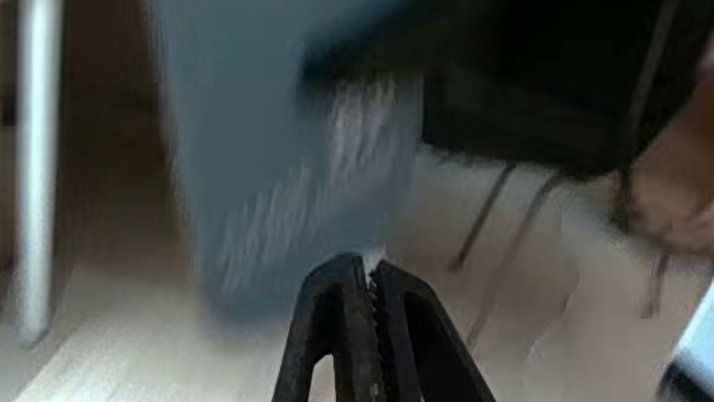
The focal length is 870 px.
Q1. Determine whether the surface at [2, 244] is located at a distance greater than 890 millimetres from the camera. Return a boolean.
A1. True

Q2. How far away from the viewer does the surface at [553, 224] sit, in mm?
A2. Somewhere near 2326 millimetres.

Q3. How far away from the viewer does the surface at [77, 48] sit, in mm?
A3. 2420 millimetres from the camera.

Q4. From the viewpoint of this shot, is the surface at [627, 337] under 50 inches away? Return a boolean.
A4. False

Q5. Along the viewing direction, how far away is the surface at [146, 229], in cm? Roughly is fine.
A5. Roughly 188 centimetres.

